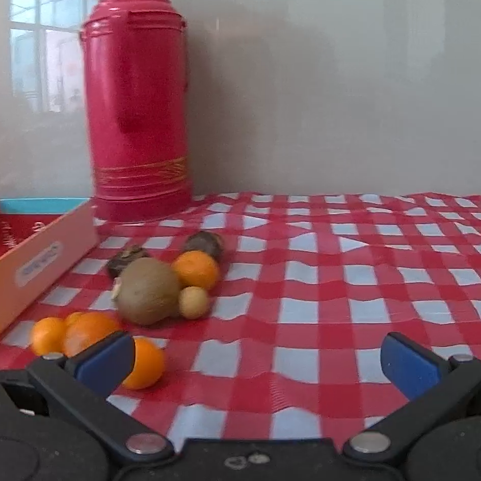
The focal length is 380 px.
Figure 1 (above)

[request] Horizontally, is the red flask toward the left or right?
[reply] left
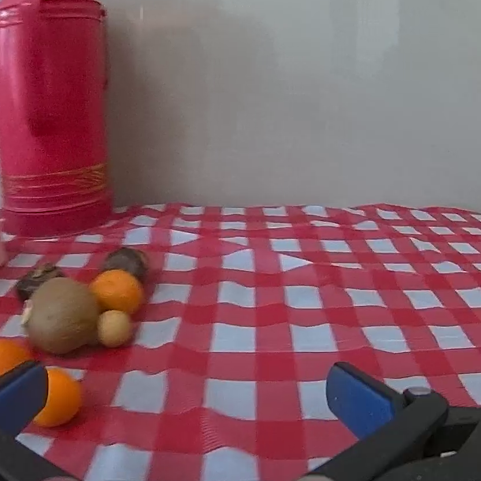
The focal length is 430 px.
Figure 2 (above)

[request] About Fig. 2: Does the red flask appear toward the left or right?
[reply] left
